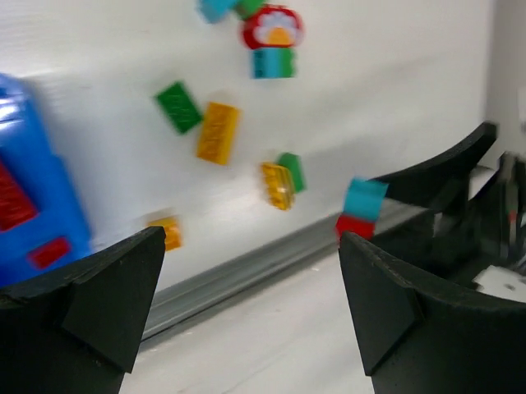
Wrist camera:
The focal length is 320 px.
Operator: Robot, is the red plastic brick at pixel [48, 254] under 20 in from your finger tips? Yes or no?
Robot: yes
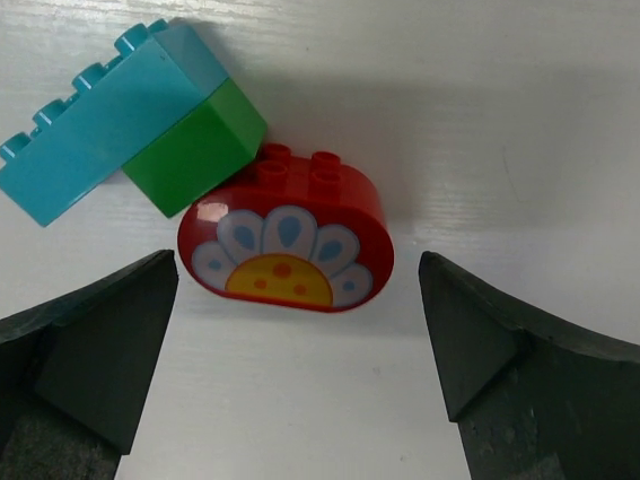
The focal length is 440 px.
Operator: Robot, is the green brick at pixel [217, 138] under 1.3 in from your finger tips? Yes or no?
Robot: no
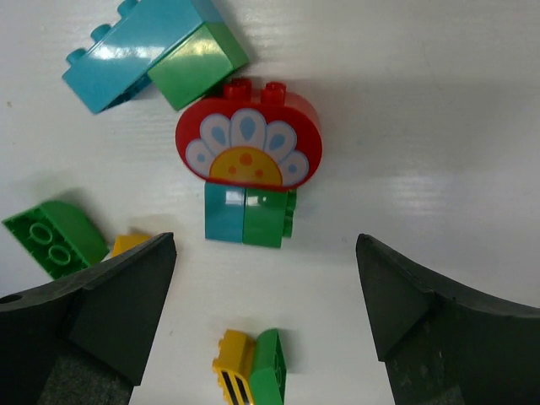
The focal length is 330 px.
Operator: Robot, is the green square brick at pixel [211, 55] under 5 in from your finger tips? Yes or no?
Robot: yes
